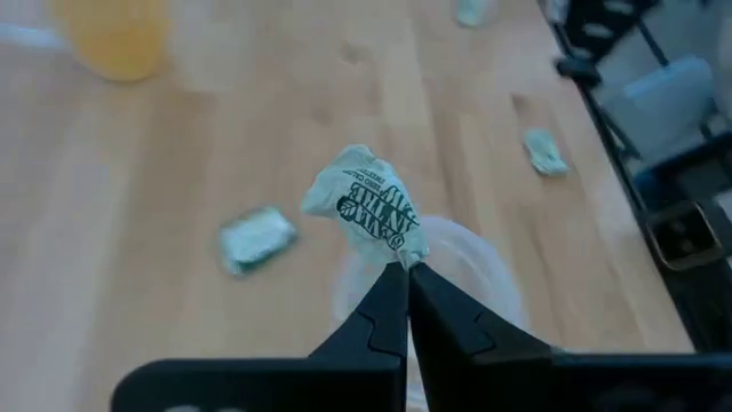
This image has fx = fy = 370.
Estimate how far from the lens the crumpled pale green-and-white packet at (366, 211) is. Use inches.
4.6in.
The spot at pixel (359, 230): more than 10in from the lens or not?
Nope.
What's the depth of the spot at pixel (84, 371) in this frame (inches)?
7.7in.
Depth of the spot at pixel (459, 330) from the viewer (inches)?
2.6in.
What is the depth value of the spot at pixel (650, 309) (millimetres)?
290mm.
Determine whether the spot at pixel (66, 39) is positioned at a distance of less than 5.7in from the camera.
Nope.
